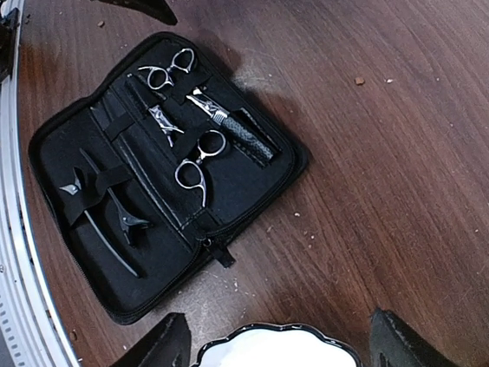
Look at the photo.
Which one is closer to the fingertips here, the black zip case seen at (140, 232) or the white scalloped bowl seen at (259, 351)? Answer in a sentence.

Comparing the black zip case with the white scalloped bowl, the fingertips are nearer to the white scalloped bowl.

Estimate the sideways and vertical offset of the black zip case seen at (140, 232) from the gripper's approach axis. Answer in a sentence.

To line the gripper up with the black zip case seen at (140, 232) in its own frame, it should move 11.4 cm left and 4.9 cm down.

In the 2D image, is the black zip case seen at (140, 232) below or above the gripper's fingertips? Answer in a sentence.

In the 2D image, the black zip case seen at (140, 232) is above the gripper's fingertips.

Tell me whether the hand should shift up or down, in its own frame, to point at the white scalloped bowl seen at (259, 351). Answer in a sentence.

To aim directly at the white scalloped bowl seen at (259, 351), the end effector must shift, in its own frame, down.

